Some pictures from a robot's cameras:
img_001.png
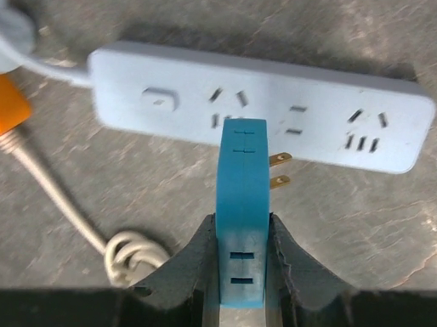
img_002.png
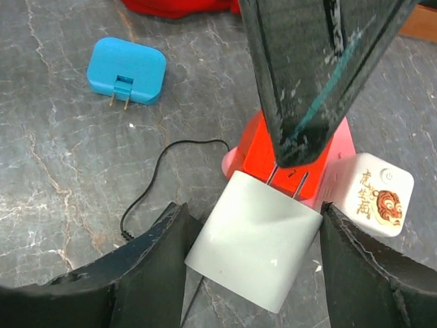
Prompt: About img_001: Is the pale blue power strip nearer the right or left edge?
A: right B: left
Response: A

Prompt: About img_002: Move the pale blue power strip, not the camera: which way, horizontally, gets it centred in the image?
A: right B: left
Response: A

